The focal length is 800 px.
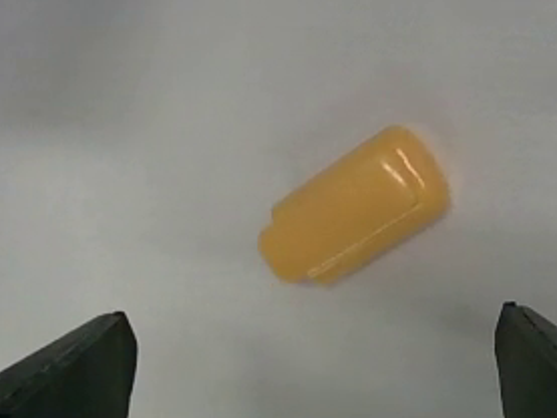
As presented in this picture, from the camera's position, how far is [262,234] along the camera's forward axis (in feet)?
0.66

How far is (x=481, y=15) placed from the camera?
0.598 ft

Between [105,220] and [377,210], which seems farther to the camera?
[105,220]

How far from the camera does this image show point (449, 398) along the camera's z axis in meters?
0.20

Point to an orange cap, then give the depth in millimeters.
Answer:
[354, 203], 188 millimeters

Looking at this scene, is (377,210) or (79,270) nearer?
(377,210)

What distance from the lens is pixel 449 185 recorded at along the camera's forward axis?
0.626 feet

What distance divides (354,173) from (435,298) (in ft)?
0.12

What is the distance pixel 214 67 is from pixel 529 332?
119mm

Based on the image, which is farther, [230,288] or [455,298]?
[230,288]

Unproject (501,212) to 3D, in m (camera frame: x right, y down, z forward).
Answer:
(0.053, 0.001, 0.187)

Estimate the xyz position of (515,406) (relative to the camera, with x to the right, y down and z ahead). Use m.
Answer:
(0.040, 0.034, 0.132)

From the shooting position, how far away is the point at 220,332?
0.728 ft

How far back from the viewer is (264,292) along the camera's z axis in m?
0.21

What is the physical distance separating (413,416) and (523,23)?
0.333ft

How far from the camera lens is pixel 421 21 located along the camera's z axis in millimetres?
188

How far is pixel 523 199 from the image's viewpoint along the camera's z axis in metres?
0.18

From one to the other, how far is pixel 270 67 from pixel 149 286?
7.2 centimetres
